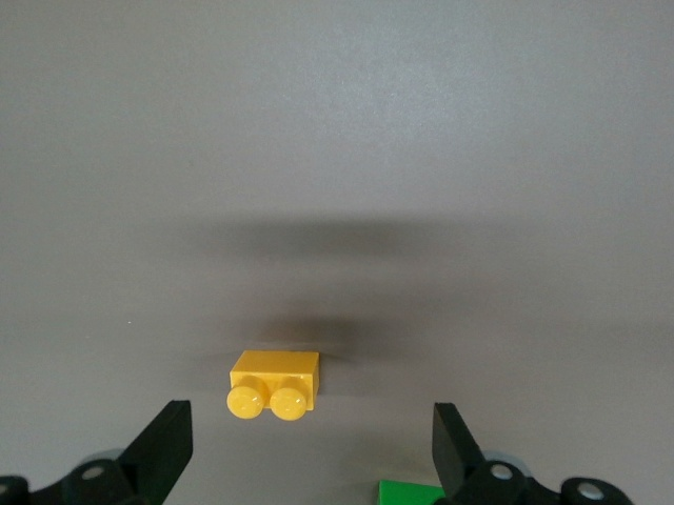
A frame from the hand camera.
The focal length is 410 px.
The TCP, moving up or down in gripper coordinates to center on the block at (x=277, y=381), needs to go 4.1 cm down.
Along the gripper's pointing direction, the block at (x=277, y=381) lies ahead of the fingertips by 13.2 cm.
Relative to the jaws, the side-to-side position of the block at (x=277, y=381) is 3.6 cm left.
